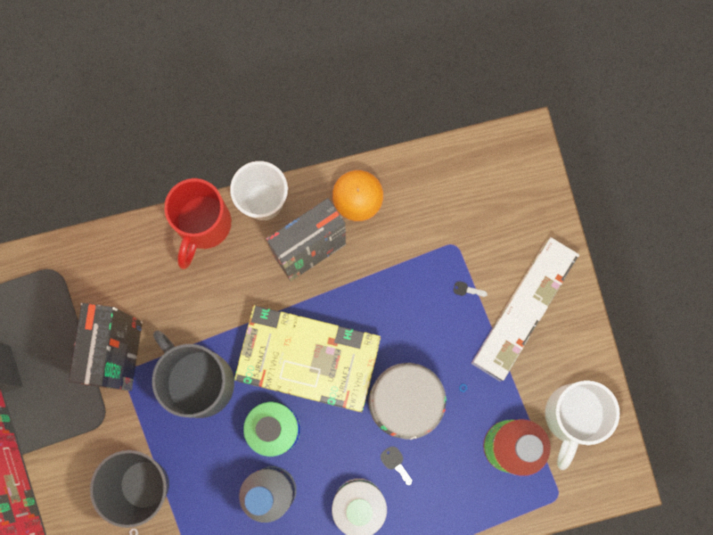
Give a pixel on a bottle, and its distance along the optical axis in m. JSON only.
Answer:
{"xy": [517, 447], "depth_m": 1.323}

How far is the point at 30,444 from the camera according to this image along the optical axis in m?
1.49

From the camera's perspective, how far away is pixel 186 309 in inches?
59.98

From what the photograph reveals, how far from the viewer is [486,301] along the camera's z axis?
5.008 feet

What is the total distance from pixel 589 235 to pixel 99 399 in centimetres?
109.0

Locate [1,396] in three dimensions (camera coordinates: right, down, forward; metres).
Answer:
(-0.411, 0.149, 1.351)

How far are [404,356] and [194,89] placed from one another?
0.96 metres

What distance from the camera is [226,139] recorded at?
2.25 m

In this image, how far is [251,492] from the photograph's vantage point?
1.26m

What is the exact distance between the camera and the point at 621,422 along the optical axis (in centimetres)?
150.6

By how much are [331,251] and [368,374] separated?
0.17 m

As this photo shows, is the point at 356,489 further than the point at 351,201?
No

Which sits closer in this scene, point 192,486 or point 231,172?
point 192,486

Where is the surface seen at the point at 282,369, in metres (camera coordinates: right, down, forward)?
(-0.093, 0.127, 1.452)

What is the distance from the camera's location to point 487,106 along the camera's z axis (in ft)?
7.43

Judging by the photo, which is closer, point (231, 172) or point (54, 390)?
point (54, 390)

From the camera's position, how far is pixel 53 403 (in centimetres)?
149.6

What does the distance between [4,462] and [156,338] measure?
0.792 ft
